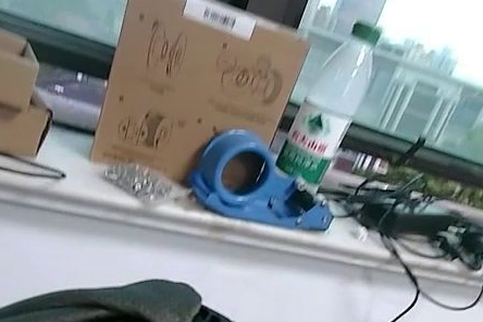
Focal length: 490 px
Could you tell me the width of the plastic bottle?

5.9 centimetres

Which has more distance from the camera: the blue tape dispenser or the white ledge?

the blue tape dispenser

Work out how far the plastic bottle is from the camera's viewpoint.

58.3 centimetres

